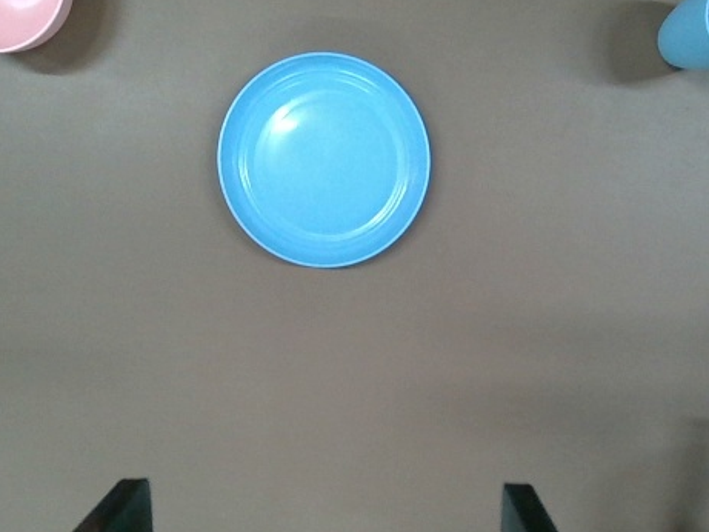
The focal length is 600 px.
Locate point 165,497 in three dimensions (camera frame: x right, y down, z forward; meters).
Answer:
(-0.204, 0.250, 0.640)

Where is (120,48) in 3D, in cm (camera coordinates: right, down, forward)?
(-22.0, -20.5, 57.0)

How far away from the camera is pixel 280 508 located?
640 millimetres

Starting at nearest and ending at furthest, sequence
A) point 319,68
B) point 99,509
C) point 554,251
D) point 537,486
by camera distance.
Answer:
point 99,509, point 319,68, point 554,251, point 537,486

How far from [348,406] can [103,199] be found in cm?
32.2

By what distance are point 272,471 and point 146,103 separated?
39.5 centimetres

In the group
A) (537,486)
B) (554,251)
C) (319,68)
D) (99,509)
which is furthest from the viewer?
(537,486)

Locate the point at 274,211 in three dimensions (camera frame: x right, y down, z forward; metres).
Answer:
(-0.077, -0.053, 0.584)

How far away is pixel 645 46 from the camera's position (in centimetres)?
56.3

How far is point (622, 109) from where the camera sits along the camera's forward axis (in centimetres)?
57.2

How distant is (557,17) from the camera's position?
1.839 ft

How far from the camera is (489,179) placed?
585 mm

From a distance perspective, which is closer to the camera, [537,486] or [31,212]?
[31,212]

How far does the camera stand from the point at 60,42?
0.570 m

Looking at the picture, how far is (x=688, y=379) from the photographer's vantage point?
61.3 cm

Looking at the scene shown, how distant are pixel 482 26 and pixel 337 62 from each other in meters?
0.142

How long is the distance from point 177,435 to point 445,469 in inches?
11.30

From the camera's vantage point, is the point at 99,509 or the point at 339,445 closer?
the point at 99,509

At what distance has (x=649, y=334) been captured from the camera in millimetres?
606

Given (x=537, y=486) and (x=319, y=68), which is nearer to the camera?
(x=319, y=68)

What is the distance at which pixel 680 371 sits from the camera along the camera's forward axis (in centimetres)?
61.2

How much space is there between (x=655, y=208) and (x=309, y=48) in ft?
1.230

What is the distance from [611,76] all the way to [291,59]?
305 mm
